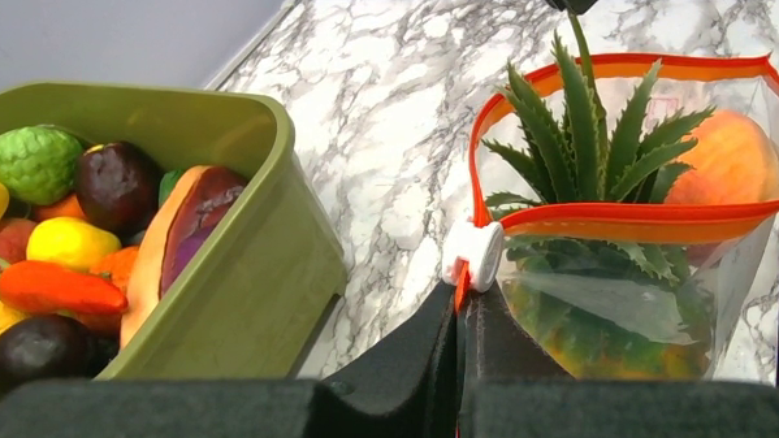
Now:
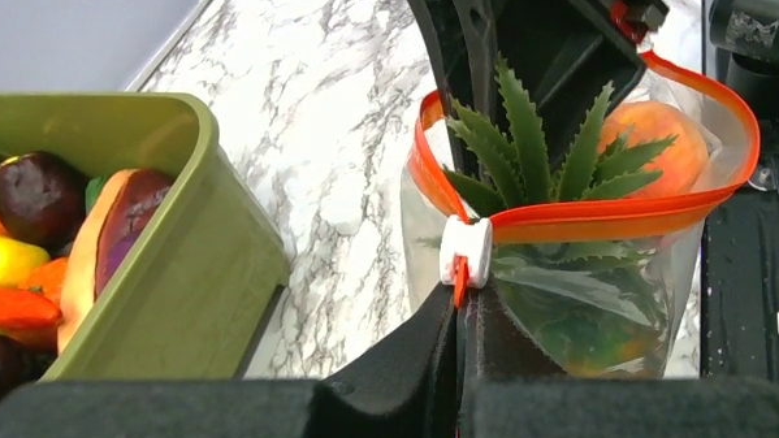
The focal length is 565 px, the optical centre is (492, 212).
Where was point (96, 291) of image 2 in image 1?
[162, 284]
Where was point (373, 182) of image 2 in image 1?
[437, 198]
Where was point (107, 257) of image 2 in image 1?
[175, 251]
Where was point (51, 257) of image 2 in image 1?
[122, 245]
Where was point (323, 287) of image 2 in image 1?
[378, 301]
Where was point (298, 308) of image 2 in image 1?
[352, 320]
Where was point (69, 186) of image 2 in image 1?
[146, 177]
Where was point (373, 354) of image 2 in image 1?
on the gripper
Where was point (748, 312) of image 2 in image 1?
out of view
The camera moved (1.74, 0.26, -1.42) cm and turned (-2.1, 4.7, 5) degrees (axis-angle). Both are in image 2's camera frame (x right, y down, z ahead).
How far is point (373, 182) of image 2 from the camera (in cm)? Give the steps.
Match in image 1: (437, 198)
Lens distortion: small
With the camera's turn undone = (437, 198) rotated by (2.1, -4.7, -5) degrees = (388, 184)
Shift in x = 388 - 373 = 15 px
Pixels from centre = 388 - 492 = -104 px
Depth = (focal length * move right - pixels from centre * move ahead) / shift = (565 * 1.74 - (-104) * (-1.42)) / 15 = (983.1 - 147.68) / 15 = 835.42 / 15 = 55.7 cm
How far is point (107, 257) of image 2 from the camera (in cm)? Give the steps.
Match in image 1: (175, 251)
Lens distortion: small
With the camera's turn undone = (175, 251) rotated by (2.1, -4.7, -5) degrees = (116, 263)
Shift in x = 116 - 107 = 9 px, too small to triangulate
Estimated depth ~ 43.4 cm
